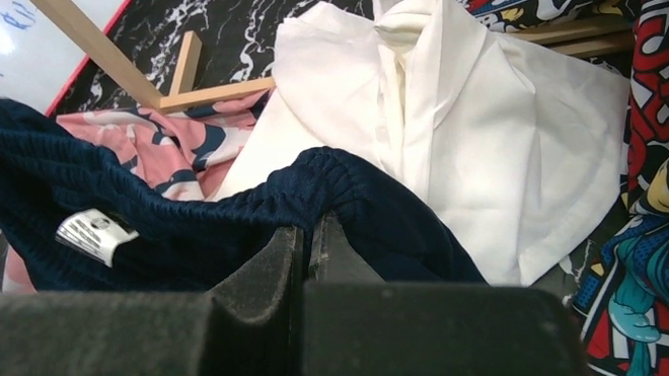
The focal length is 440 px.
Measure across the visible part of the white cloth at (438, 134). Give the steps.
Actual span ≈ 30.7 cm
Opposite edges: (272, 74), (614, 199)
Apparent span = √((614 − 272)² + (199 − 74)²) = 364 px
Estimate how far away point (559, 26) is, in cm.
37.9
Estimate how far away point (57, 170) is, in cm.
21.7
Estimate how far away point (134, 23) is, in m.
0.64
